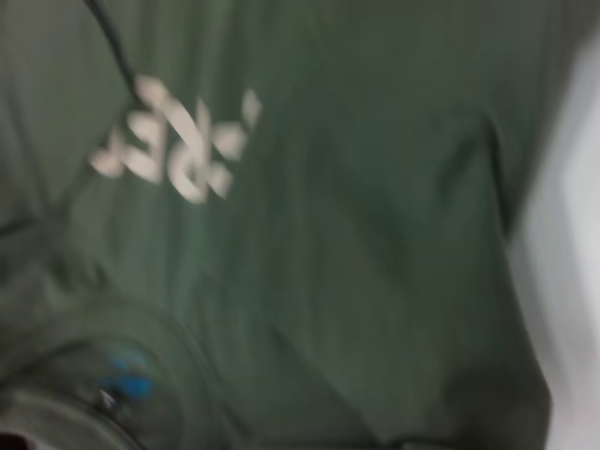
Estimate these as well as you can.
1. Where along the depth axis is the spot at column 14, row 60, counting from the camera in centimeters? Leave out the unit.
39.3
2. What's the camera's distance to the spot at column 27, row 34 in centimeters? Leave out the unit.
38.6
3. Distance, the spot at column 14, row 60 to the spot at column 27, row 34 in centimeters? Leave out the unit.
2.1
